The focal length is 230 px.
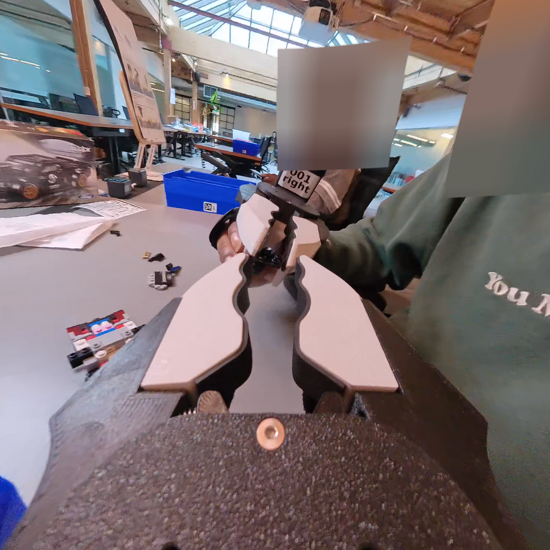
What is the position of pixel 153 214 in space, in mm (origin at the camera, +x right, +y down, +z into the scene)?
(-304, -150, 578)

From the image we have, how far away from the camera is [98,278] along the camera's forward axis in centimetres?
32.2

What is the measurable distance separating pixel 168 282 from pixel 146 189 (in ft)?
2.42

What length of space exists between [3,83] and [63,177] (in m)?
6.14

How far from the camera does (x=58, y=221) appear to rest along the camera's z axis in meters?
0.42

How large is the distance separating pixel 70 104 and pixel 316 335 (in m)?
6.51

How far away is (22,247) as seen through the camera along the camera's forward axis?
0.35m

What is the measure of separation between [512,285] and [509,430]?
4.40 inches

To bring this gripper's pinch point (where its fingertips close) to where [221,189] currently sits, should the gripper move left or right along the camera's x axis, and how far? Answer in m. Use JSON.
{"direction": "left", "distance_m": 0.162}

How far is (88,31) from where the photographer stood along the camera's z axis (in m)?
3.61

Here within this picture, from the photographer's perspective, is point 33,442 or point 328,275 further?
point 33,442

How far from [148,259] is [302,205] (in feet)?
0.93

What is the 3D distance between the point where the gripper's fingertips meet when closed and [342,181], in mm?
1024

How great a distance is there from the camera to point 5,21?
12.166ft

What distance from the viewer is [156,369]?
6.5cm

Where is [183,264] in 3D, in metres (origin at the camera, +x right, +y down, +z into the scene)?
(-0.159, -0.019, 0.399)

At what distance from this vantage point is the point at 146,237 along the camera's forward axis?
1.517ft

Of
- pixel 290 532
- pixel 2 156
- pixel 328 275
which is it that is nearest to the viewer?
pixel 290 532

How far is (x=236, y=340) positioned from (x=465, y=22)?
5.91m

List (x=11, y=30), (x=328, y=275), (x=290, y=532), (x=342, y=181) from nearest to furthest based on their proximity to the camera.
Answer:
(x=290, y=532)
(x=328, y=275)
(x=342, y=181)
(x=11, y=30)

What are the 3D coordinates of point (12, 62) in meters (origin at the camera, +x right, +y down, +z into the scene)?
(-4.418, -3.583, 3.888)

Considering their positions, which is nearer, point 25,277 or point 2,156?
point 25,277

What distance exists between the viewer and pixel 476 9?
10.983 ft

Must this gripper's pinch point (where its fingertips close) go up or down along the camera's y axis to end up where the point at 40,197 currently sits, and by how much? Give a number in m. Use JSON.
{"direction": "up", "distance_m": 0.152}

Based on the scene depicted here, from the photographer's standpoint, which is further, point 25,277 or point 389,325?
point 25,277

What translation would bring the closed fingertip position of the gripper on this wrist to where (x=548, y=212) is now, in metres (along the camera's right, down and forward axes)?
(0.225, -0.042, 0.046)

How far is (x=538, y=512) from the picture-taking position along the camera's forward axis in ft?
0.48
